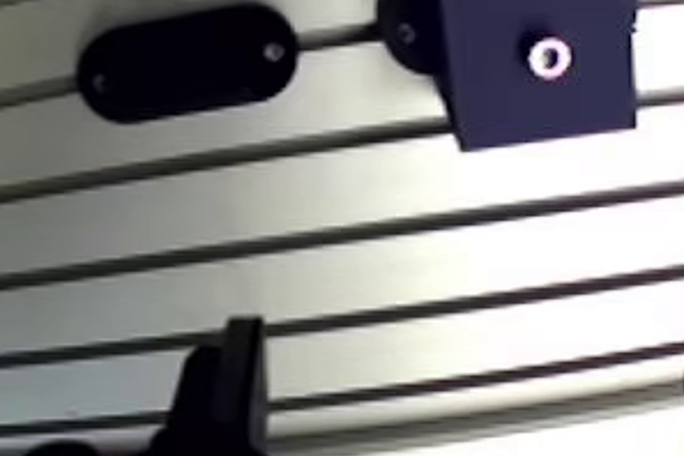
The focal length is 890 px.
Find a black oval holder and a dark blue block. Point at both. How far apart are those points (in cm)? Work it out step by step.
Black oval holder: pixel (187, 63), depth: about 38.9 cm
Dark blue block: pixel (530, 31), depth: about 32.4 cm
Difference in the image plane: about 14.0 cm
Depth difference = 38.9 - 32.4 = 6.5 cm
Distance = sqrt(difference in the image plane^2 + depth difference^2) = sqrt(14.0^2 + 6.5^2) = 15.4 cm
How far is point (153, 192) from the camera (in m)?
0.435
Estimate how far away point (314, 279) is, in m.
0.454
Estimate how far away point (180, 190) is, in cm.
43.3
